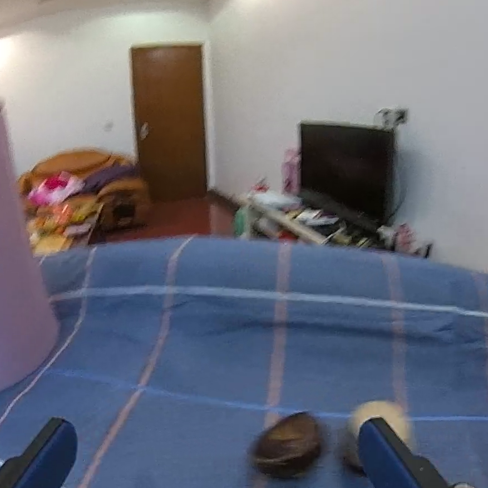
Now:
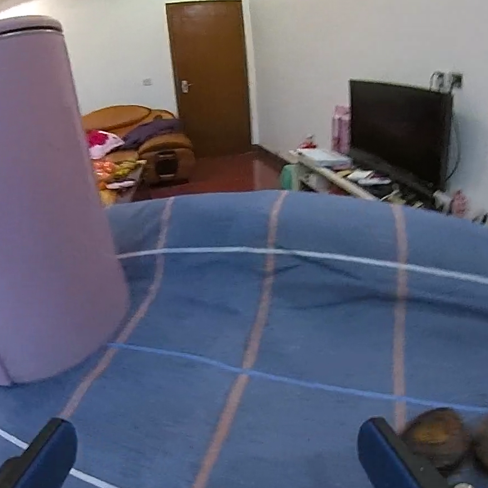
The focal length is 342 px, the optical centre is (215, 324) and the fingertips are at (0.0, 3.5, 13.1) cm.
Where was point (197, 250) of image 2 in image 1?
[111, 291]
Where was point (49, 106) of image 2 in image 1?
out of view
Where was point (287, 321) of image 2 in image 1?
[180, 347]
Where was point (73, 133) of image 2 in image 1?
[11, 197]
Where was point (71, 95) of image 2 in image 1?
[10, 167]
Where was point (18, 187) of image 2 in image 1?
out of view
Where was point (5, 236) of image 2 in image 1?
out of view
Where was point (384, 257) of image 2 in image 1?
[267, 288]
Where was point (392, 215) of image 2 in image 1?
[276, 252]
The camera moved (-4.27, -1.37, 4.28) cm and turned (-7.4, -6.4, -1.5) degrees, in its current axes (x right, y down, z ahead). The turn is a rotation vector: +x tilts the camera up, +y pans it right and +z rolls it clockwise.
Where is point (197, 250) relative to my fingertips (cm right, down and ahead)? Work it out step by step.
In image 1: (111, 291)
Lens distortion: small
Without the rotation = (111, 291) rotated by (7.4, 6.4, 1.5) degrees = (151, 245)
Shift in x = 151 − 197 = -46 px
Pixels from centre = 151 − 215 = -64 px
Depth = (focal length × move right − pixels from centre × move ahead) ÷ shift = (342 × (-4.27) − (-64) × 4.28) ÷ (-46) = (-1460.34 − (-273.92)) ÷ (-46) = -1186.42 ÷ (-46) = 25.8 cm
Right of the camera = (x − centre x) × depth ÷ focal length = (197 − 215) × 25.8 ÷ 342 = -1.4 cm
Down from the camera = (y − centre y) × depth ÷ focal length = (250 − 324) × 25.8 ÷ 342 = -5.6 cm
From the fingertips = (right, down, depth) − fingertips = (-1.4, -5.6, 25.8) − (0.0, 3.5, 13.1) = (-1.4, -9.1, 12.7) cm
Between the fingers? no
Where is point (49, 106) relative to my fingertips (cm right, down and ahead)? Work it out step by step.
In image 1: out of view, so can't triangulate
Estimated depth ≈ 13.8 cm
Right of the camera ≈ -8.8 cm
Down from the camera ≈ -11.6 cm
From the fingertips = (right, down, depth) − fingertips = (-8.8, -11.6, 13.8) − (0.0, 3.5, 13.1) = (-8.8, -15.1, 0.7) cm
Between the fingers? no
